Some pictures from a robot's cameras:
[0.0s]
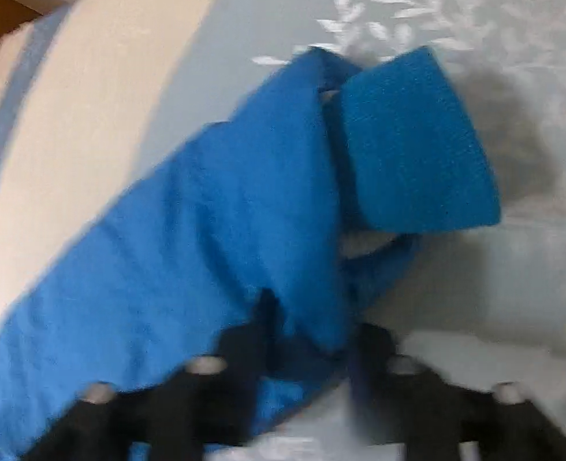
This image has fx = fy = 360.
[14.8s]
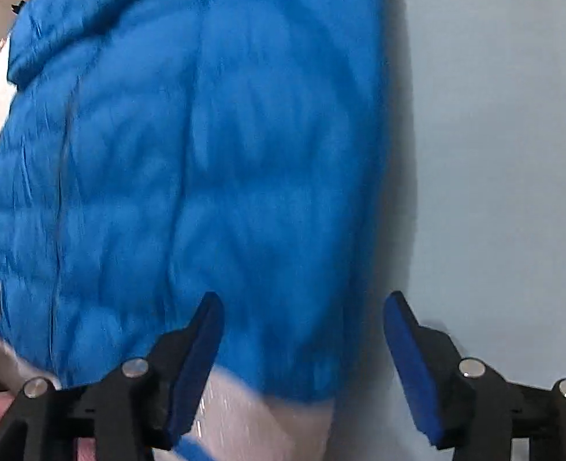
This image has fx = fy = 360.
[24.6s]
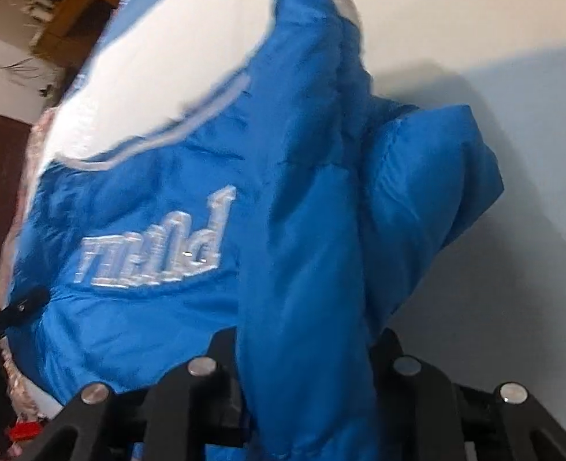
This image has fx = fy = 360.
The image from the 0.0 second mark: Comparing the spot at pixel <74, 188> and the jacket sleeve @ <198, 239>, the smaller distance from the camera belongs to the jacket sleeve @ <198, 239>.
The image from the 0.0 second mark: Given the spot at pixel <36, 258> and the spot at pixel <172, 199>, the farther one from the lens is the spot at pixel <36, 258>.
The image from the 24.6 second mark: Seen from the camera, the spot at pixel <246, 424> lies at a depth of 7.3 cm.
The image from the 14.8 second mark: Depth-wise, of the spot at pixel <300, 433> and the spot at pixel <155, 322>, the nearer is the spot at pixel <300, 433>.
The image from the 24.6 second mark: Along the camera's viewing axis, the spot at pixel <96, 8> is 207.8 cm out.
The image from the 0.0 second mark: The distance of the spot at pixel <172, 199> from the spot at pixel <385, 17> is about 13.0 cm.
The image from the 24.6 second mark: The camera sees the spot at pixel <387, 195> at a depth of 9.7 cm.
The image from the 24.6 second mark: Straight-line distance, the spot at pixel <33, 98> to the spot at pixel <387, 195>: 335.6 cm.
